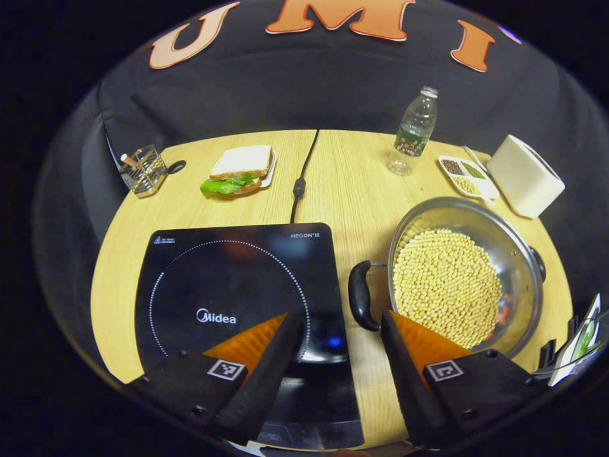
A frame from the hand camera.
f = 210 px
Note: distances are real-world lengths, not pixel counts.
Now find how far pixel x=320, y=247 is from pixel x=412, y=271.
As the crow flies, pixel x=412, y=271 to pixel x=320, y=247 is 123 millimeters.
Now find how far pixel x=324, y=186 is from pixel x=356, y=145.
As the crow flies, pixel x=356, y=145 to pixel x=324, y=186 is 198 millimeters.
Now find how far pixel x=233, y=327 is from pixel x=445, y=237.
As the crow flies, pixel x=445, y=237 to pixel x=233, y=327 is 309 millimeters.
